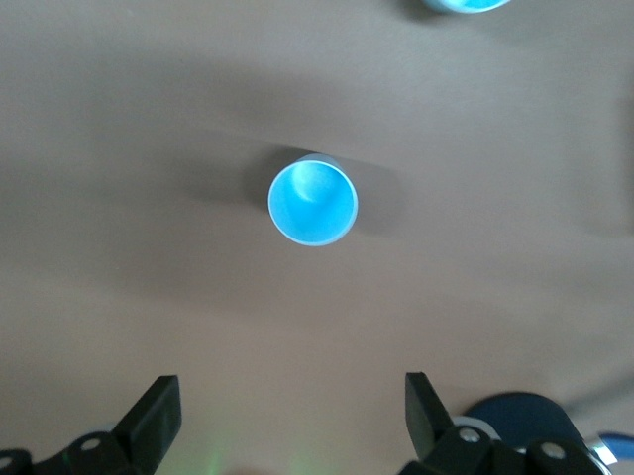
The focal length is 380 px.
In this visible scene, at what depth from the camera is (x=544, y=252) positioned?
1.383 feet

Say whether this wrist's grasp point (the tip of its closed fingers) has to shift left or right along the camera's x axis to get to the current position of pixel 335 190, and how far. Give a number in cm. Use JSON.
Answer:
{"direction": "right", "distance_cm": 2.7}

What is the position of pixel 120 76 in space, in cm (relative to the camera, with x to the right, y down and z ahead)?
(-19.5, -15.9, 37.3)

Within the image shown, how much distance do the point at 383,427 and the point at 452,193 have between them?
35.3 centimetres

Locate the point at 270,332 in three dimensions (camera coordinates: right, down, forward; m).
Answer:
(-0.062, 0.120, 0.489)

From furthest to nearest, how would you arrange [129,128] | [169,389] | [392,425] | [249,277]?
1. [392,425]
2. [249,277]
3. [129,128]
4. [169,389]

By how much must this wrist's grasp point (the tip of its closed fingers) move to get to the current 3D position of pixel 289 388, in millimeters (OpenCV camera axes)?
(-30, 146, 363)

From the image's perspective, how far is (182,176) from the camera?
1.348 ft

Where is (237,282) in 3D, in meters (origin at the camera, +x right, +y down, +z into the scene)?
(-0.099, 0.052, 0.461)

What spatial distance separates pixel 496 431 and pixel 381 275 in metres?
0.245

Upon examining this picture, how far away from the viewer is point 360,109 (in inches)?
14.62

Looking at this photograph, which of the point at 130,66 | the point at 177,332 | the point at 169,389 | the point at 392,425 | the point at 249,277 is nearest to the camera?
the point at 169,389

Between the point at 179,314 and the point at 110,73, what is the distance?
11.15 inches

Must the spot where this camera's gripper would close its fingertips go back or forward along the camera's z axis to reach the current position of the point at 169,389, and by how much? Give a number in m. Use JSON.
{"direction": "back", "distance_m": 0.025}

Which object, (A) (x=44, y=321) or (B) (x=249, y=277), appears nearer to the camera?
(B) (x=249, y=277)

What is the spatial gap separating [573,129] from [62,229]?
0.561m

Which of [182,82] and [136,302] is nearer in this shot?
[182,82]

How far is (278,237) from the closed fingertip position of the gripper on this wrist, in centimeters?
27.9

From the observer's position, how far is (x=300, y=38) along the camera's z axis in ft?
1.147

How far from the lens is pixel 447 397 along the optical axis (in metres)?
0.516

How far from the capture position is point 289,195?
1.305ft

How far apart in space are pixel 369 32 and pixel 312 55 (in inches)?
2.19

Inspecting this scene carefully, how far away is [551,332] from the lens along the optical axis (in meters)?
0.463

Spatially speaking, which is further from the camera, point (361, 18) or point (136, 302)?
point (136, 302)

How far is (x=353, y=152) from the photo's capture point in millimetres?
390

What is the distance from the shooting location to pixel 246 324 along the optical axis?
48.6cm

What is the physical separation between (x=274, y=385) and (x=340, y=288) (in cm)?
18.1
